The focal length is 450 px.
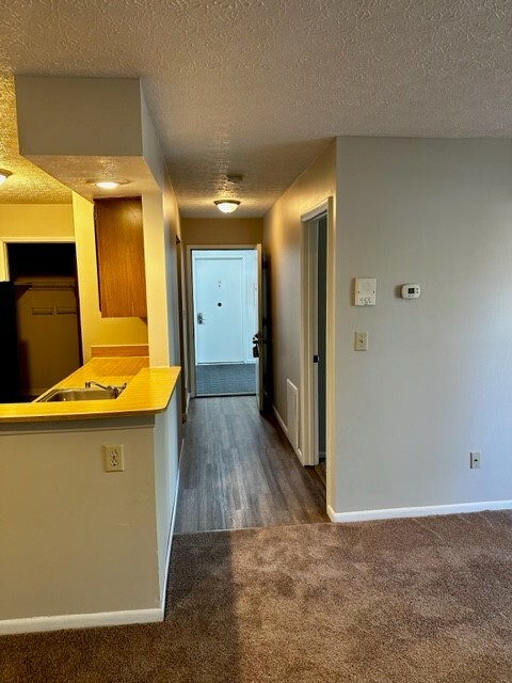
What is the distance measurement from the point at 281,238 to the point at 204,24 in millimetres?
3140

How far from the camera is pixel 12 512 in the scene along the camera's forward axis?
1931 millimetres

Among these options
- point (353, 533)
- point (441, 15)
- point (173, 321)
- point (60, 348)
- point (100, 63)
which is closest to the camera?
point (441, 15)

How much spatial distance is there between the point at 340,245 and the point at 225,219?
11.3ft

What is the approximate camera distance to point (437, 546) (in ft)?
8.46

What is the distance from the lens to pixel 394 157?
2658 millimetres

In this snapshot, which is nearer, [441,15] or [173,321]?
[441,15]

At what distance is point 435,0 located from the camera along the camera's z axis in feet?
4.37

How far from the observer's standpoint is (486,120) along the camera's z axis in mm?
2385

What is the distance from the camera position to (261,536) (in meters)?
2.72

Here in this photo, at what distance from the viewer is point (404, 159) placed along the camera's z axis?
267 centimetres

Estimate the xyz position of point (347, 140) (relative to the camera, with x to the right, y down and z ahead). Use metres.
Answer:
(0.52, -1.15, 2.60)

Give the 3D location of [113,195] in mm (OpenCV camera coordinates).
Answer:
(-878, -898, 2793)

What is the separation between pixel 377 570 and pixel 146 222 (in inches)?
93.8

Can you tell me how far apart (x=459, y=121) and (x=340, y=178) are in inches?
26.1

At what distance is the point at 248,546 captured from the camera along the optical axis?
2605 millimetres

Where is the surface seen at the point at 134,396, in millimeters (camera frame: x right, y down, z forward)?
(-579, 263, 2164)

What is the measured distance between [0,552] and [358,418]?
198 cm

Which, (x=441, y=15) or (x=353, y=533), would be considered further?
(x=353, y=533)

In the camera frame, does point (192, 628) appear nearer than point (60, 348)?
Yes

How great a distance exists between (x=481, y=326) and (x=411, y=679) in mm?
1974

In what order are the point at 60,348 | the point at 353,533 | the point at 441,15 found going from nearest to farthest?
the point at 441,15, the point at 353,533, the point at 60,348

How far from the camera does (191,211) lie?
5254 mm
